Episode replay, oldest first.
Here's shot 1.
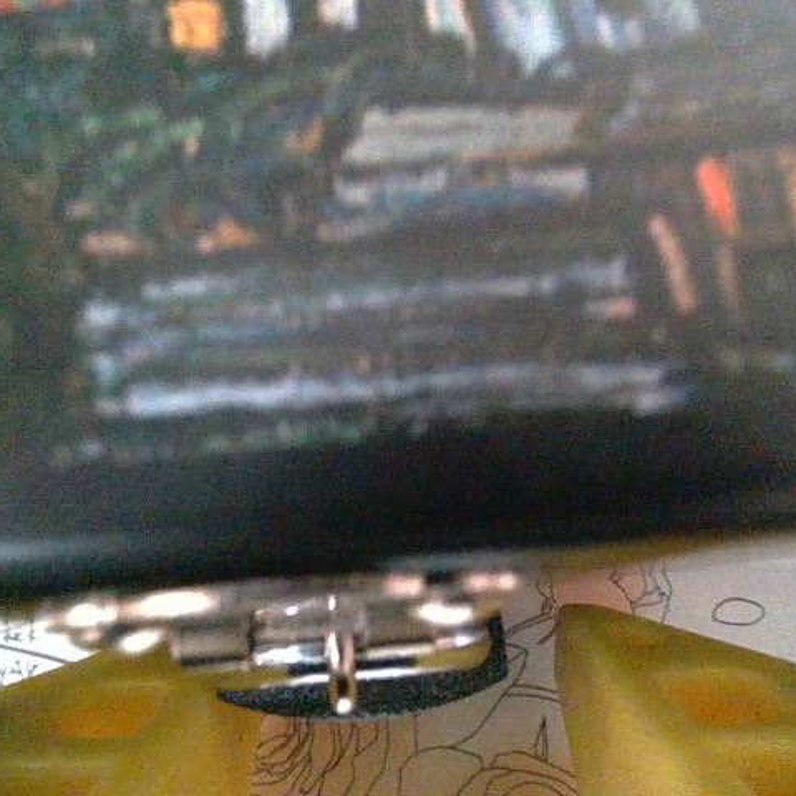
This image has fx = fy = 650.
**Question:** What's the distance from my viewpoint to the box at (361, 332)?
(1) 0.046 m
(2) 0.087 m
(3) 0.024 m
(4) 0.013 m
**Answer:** 1

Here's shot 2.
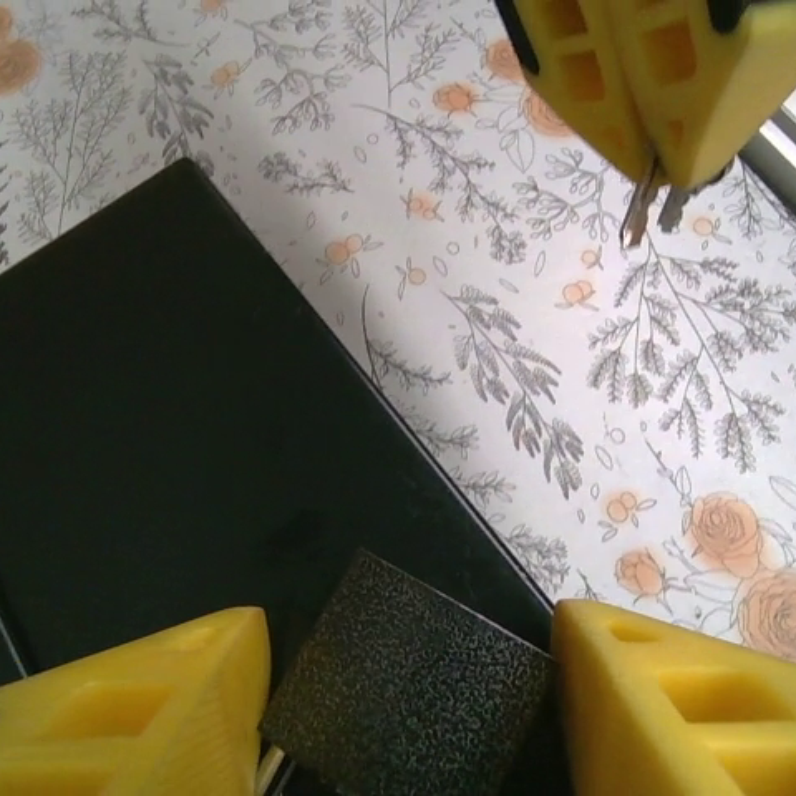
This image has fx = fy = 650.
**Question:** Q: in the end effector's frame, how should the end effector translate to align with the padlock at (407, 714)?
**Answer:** 0.001 m to the left, 0.005 m down.

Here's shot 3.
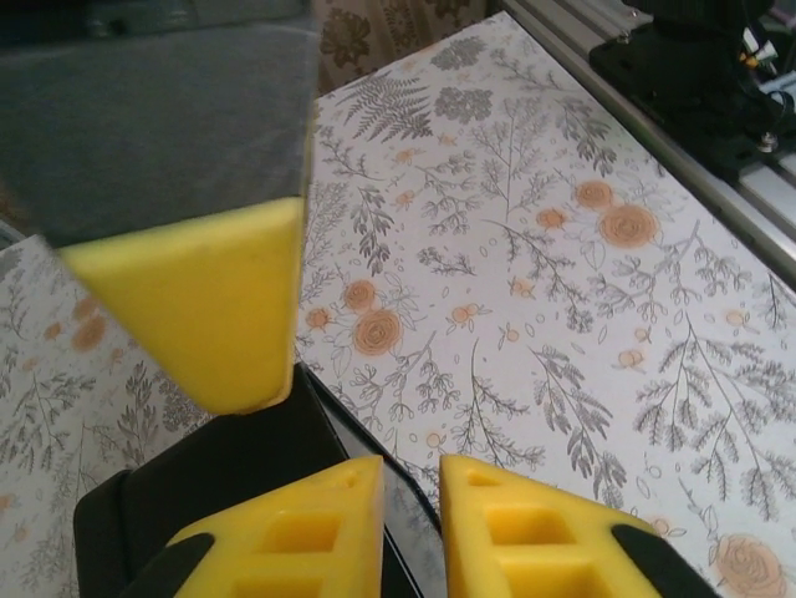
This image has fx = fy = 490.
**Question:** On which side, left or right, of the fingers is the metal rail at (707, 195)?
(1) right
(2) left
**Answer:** 1

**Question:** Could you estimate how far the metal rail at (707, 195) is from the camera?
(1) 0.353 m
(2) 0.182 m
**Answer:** 1

